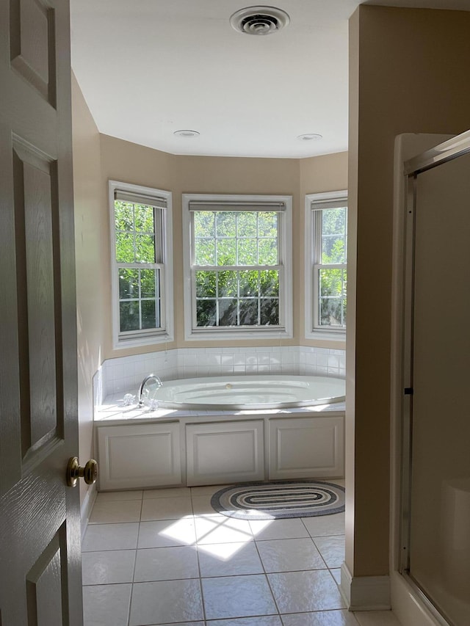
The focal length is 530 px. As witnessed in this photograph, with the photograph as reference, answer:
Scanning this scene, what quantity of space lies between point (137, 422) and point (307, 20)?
2660mm

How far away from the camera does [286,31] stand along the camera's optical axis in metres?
2.51

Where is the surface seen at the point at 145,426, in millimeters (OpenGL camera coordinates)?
(-631, -793, -3734)

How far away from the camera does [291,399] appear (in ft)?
15.3

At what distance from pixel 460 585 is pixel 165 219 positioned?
12.2ft

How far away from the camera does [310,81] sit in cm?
318

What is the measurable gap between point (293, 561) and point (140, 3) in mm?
2766

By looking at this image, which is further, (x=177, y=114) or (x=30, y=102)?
(x=177, y=114)

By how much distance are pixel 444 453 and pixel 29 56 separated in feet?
6.45

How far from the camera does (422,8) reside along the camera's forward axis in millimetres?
2334

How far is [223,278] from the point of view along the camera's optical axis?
515cm

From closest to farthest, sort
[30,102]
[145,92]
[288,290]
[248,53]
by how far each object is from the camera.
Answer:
[30,102] → [248,53] → [145,92] → [288,290]

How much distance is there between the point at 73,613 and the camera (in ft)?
4.62

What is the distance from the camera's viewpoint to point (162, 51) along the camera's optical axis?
2.73 metres

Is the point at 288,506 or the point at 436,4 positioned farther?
the point at 288,506

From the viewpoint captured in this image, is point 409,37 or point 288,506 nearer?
point 409,37

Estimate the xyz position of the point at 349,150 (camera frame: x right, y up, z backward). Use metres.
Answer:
(0.53, 0.75, -2.45)

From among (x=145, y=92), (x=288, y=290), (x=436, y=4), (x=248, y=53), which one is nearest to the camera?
(x=436, y=4)

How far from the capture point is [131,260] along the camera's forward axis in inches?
181

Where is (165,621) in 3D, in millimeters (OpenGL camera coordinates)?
(-300, -1339, -2307)

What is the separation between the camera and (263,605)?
2418 mm

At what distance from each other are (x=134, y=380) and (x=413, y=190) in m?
3.01

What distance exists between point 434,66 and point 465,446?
163 cm
